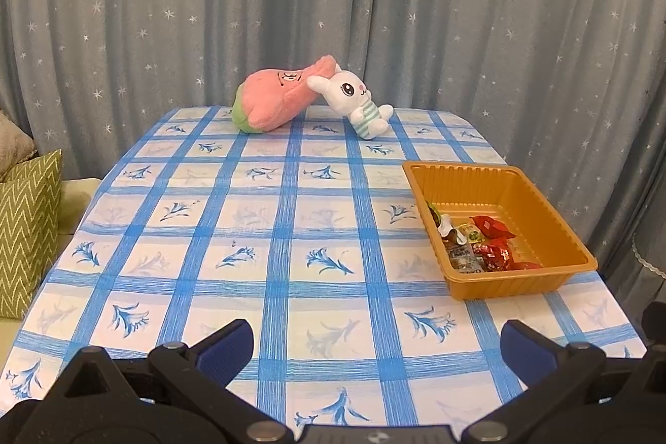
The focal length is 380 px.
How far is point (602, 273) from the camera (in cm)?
157.0
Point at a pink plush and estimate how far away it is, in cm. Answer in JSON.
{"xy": [270, 98], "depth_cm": 70.3}
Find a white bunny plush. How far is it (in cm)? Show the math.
Location: (343, 91)
Endpoints: (330, 77), (385, 131)
Size in pixels = √((385 − 330)² + (131 − 77)²) = 77 px
True size ≈ 15.7 cm
Depth = focal length × true size / size in pixels = 380 × 15.7 / 77 = 77.5 cm
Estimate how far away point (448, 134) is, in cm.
86.5
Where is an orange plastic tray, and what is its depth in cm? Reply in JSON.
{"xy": [462, 192], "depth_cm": 61.4}
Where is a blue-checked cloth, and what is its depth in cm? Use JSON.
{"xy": [292, 229], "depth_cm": 52.5}
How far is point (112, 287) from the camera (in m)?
0.385
